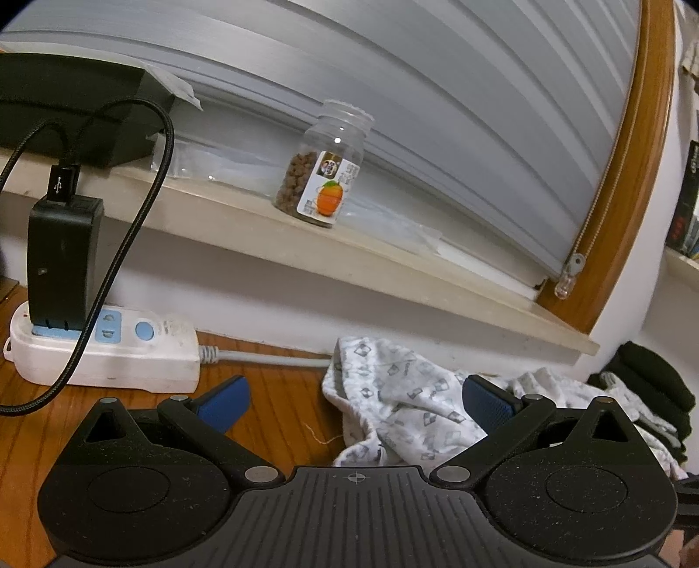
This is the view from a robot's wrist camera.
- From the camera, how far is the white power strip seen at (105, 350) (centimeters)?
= 13.3
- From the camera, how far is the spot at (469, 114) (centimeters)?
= 31.1
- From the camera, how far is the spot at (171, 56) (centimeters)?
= 17.7
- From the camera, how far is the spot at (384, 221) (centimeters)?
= 28.8
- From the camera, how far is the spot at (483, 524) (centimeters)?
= 4.4
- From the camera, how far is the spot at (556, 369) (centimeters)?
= 54.4
